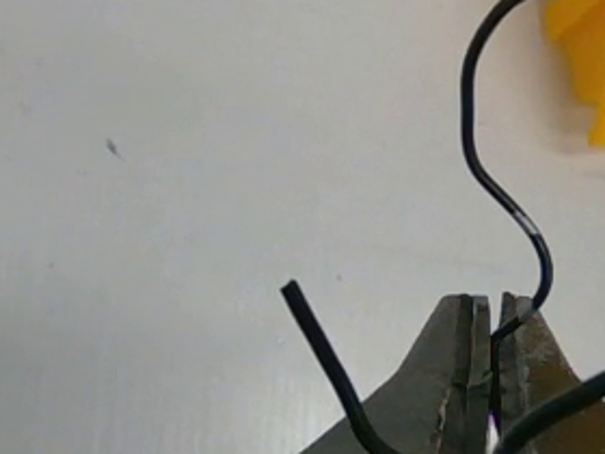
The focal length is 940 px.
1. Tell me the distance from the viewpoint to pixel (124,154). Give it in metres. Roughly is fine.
Approximately 0.34 m.
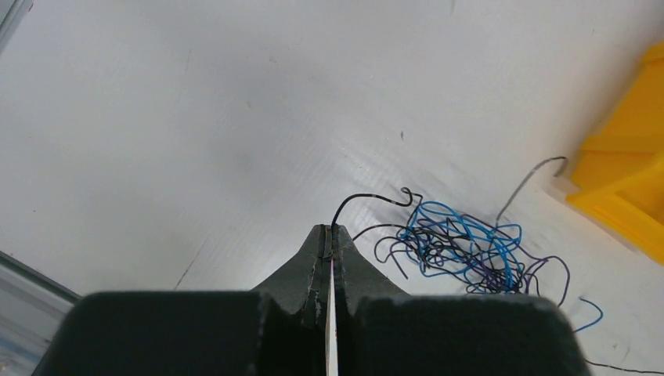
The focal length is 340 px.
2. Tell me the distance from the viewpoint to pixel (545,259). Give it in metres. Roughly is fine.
Approximately 0.31 m.
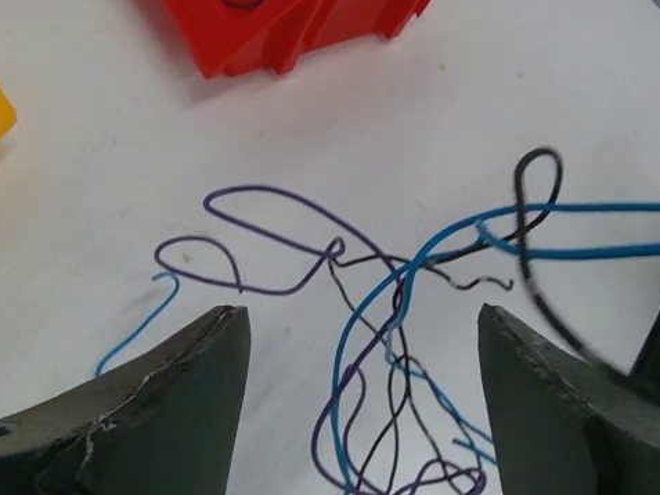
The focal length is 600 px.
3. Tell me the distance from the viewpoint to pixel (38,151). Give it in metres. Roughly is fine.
Approximately 0.29 m.
